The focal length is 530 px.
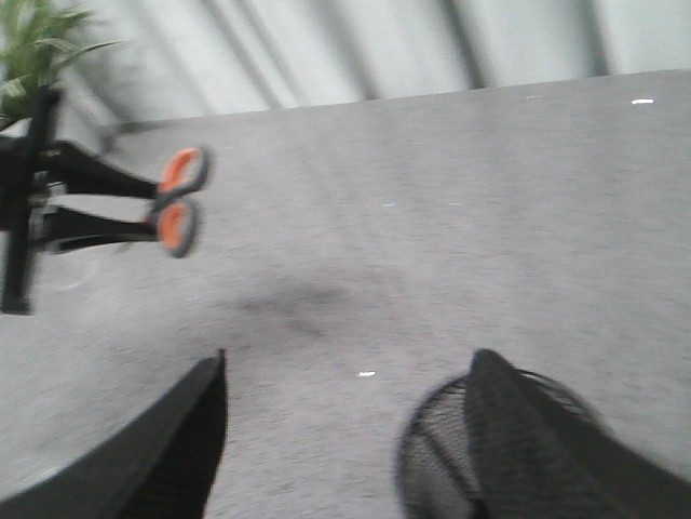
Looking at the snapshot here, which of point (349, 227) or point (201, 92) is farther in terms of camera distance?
point (201, 92)

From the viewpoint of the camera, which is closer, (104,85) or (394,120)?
(394,120)

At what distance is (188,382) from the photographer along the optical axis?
98mm

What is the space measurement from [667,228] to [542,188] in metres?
0.108

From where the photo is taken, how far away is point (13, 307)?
12.27 inches

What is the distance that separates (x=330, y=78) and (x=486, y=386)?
2.293 feet

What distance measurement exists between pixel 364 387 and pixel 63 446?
29.3 centimetres

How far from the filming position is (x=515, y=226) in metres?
0.441

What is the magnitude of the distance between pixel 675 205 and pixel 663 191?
1.9 cm

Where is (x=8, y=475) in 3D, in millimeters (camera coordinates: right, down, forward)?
(-309, 205, 480)

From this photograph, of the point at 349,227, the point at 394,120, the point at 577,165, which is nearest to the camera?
the point at 577,165

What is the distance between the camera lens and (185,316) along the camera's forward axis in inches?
21.40

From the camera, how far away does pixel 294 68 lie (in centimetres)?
76.3

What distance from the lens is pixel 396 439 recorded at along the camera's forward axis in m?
0.346

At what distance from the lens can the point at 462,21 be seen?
2.001 ft

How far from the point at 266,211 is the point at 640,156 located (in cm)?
39.0

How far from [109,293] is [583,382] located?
53.7cm

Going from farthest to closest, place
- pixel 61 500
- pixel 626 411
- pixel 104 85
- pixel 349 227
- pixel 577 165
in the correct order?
1. pixel 104 85
2. pixel 349 227
3. pixel 577 165
4. pixel 626 411
5. pixel 61 500

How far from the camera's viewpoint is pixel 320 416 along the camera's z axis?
38.4 centimetres

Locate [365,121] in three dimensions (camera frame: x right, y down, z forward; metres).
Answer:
(0.021, -0.165, 0.691)

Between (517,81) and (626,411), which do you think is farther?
(517,81)

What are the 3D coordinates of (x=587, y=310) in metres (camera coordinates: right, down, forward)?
(0.159, 0.042, 0.356)

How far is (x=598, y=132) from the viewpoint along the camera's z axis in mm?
483
